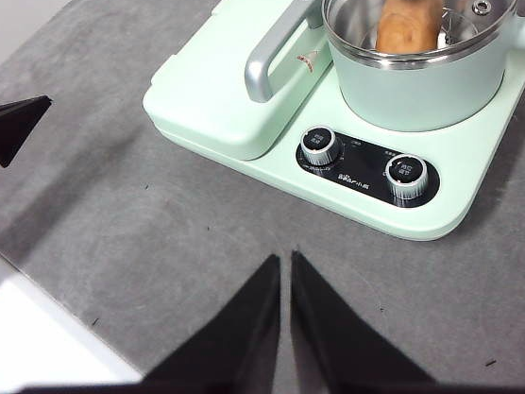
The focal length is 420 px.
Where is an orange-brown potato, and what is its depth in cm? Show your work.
Location: (411, 18)
Opposite edges: (380, 19), (441, 19)
Apparent size = 441 - 380 = 61 px
Actual size ≈ 5.3 cm
Distance from the camera = focal length · actual size / apparent size = 420 · 5.3 / 61 = 36.5 cm
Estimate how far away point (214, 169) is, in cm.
50.4
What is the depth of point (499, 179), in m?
0.399
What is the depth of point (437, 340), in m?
0.339
